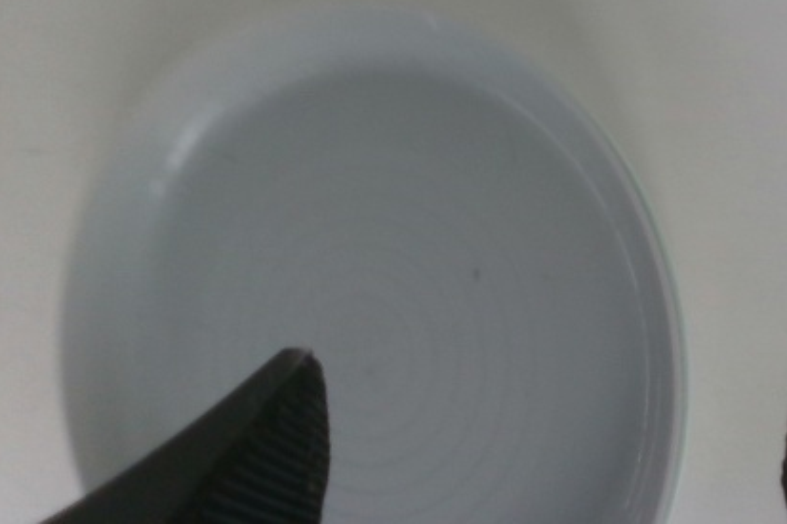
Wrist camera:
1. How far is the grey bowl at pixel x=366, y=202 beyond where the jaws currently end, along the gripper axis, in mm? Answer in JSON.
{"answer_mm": 125}
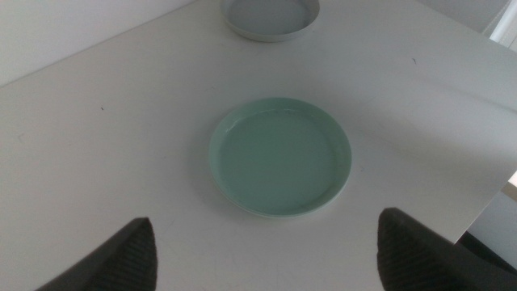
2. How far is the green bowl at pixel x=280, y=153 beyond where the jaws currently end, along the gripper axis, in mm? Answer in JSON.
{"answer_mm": 351}
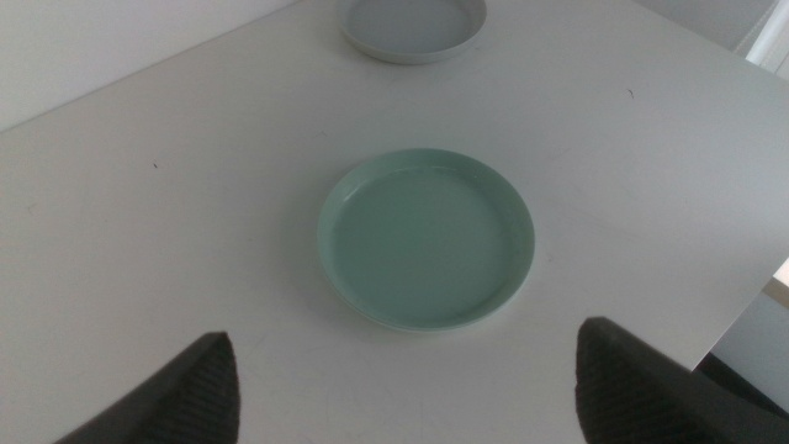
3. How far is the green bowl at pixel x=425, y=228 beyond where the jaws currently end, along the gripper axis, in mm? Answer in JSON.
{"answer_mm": 355}
